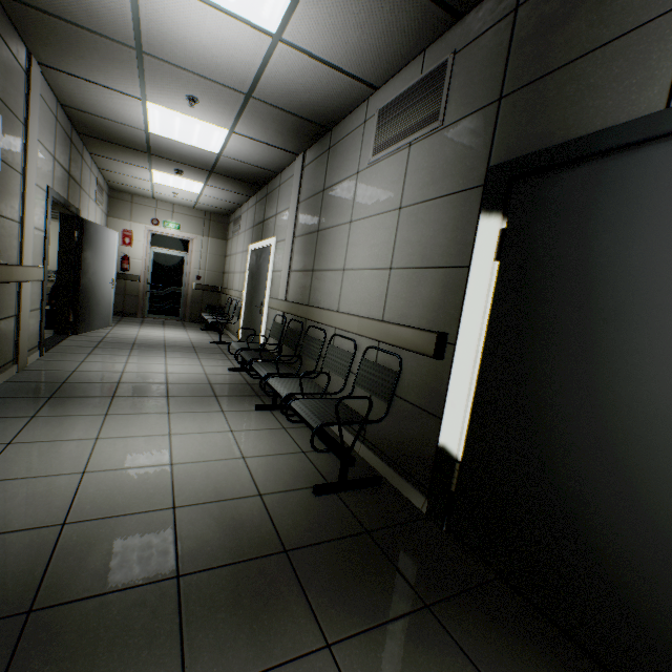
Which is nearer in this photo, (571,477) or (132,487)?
(571,477)

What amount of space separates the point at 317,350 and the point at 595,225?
2689 millimetres

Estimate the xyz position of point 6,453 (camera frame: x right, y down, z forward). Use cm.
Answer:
(-217, 77, 221)

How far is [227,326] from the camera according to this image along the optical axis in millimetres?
9016

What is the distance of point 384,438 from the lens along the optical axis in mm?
2678

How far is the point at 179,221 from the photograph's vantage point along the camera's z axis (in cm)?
958

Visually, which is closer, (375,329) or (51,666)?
(51,666)

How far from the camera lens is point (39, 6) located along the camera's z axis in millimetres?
2719

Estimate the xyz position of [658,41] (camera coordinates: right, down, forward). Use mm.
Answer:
(1283, -1170, 1335)

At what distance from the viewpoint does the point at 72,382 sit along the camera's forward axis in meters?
3.67

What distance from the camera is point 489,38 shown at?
6.79 ft

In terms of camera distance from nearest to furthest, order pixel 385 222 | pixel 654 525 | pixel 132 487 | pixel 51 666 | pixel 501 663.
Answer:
pixel 51 666 → pixel 654 525 → pixel 501 663 → pixel 132 487 → pixel 385 222

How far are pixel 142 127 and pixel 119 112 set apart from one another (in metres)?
0.36

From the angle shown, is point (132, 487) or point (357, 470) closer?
point (132, 487)

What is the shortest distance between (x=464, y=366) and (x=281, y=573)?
1447mm

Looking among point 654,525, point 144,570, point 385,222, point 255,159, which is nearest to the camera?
point 654,525

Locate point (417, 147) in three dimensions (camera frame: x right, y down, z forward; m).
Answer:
(0.63, -1.46, 2.60)

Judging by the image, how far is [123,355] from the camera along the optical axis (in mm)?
5137

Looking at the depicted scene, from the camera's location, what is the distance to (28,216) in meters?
3.64

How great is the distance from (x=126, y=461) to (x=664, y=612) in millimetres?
2830

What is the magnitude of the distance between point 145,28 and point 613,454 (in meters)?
4.30

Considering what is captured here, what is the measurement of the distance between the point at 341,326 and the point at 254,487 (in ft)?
5.53

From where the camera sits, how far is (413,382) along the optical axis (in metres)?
2.44
